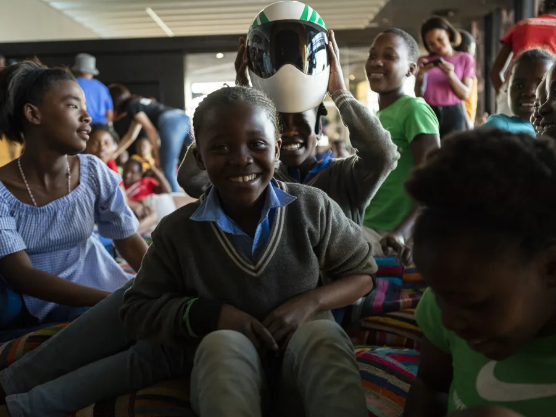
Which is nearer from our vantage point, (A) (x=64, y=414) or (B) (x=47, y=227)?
(A) (x=64, y=414)

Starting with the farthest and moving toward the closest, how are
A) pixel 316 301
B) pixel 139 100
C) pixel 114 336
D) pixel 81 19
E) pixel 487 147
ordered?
1. pixel 81 19
2. pixel 139 100
3. pixel 114 336
4. pixel 316 301
5. pixel 487 147

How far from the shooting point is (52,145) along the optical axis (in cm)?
168

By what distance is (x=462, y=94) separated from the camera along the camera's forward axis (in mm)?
3023

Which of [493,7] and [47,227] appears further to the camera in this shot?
[493,7]

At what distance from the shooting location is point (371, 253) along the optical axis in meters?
1.25

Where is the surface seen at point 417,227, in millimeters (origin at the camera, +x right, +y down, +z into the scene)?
(162, 22, 705)

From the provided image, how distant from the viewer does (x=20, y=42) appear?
20.5ft

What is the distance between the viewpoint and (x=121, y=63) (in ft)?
21.0

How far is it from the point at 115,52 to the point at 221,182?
5.70 m

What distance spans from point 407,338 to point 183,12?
7.07 meters

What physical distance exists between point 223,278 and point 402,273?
2.53ft

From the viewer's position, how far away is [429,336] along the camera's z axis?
0.83m

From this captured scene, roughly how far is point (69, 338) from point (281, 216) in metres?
0.54

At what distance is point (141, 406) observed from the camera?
46.2 inches

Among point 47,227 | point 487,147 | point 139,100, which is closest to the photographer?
point 487,147

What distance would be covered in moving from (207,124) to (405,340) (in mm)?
705

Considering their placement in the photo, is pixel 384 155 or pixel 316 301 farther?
pixel 384 155

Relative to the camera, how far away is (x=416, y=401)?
0.88 metres

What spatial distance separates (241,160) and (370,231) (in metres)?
0.94

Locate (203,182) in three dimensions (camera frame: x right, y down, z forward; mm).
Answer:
(-184, -65, 1494)

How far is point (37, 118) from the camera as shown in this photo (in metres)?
1.68

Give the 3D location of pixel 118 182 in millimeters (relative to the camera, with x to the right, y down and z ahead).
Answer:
(-474, -76, 1795)
